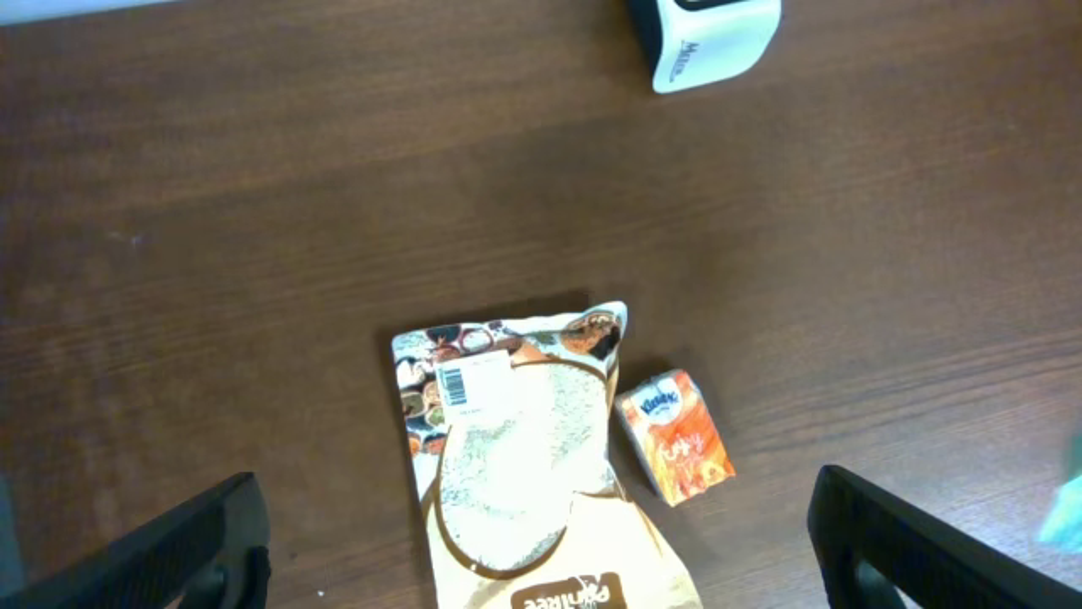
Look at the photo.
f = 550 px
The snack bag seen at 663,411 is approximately 5.1 cm in width.
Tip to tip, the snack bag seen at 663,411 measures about 7.7 cm.
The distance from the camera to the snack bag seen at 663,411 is 34.9 cm.
